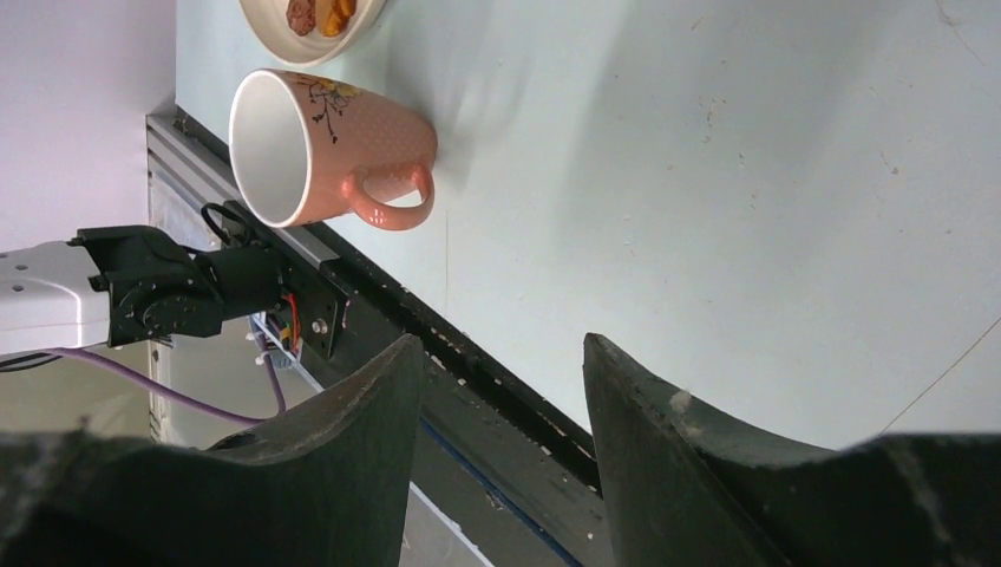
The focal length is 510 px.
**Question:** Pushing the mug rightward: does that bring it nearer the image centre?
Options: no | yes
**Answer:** yes

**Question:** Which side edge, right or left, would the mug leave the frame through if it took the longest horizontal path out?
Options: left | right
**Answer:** right

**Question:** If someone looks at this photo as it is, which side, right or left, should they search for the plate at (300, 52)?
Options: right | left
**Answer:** left

